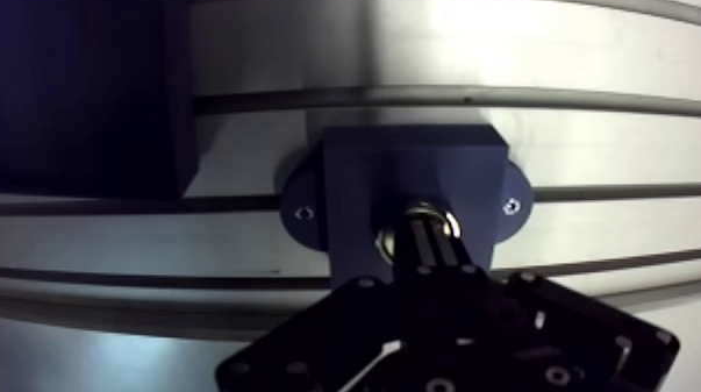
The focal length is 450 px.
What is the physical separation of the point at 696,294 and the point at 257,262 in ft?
0.970

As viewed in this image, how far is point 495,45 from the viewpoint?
174 millimetres

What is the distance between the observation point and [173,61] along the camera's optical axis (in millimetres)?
154

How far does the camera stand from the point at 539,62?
0.177 meters

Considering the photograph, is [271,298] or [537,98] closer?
[537,98]

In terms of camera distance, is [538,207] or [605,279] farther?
[605,279]

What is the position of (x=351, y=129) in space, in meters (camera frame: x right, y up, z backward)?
(0.001, 0.028, -0.187)

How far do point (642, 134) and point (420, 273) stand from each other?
0.152m

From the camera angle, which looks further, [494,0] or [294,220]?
[294,220]

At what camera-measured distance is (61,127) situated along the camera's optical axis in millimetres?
180

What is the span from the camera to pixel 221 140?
0.195 metres

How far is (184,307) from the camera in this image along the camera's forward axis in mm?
246

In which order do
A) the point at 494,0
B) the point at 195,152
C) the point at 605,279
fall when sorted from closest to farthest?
the point at 494,0, the point at 195,152, the point at 605,279

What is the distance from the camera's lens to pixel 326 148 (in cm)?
17.2

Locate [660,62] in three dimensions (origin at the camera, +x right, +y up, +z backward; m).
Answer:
(0.152, 0.066, -0.173)

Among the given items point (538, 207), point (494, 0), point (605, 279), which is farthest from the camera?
point (605, 279)

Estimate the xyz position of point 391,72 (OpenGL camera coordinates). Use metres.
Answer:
(0.017, 0.051, -0.180)

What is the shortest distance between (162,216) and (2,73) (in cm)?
11.5

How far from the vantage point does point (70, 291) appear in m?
0.243

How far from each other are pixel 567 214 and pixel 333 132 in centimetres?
13.0

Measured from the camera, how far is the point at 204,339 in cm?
24.1

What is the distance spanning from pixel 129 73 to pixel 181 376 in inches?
7.58

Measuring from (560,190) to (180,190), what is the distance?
18.3 cm
